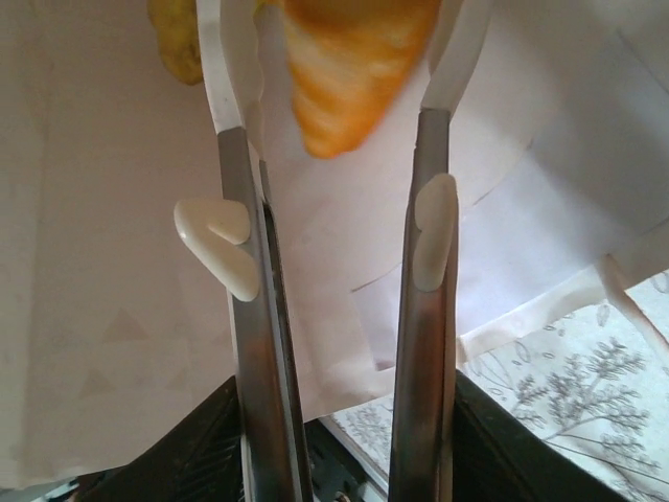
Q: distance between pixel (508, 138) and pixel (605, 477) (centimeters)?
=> 14.5 cm
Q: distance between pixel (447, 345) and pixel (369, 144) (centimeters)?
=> 15.1 cm
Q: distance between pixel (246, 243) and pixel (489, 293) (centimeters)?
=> 13.9 cm
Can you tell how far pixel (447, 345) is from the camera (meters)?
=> 0.077 m
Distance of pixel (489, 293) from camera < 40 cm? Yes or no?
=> Yes
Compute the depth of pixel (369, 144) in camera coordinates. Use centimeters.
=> 20.9 cm
